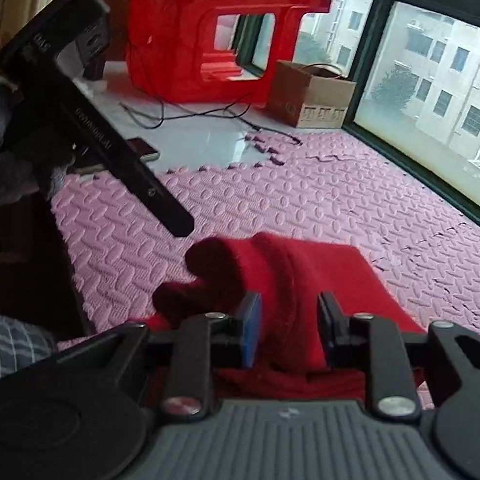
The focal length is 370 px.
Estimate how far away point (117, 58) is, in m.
1.00
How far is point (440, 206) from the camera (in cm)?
70.6
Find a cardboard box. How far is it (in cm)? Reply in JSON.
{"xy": [306, 96], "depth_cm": 85.9}
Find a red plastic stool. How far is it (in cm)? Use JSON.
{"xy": [173, 58], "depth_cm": 74.6}
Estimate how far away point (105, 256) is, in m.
0.34
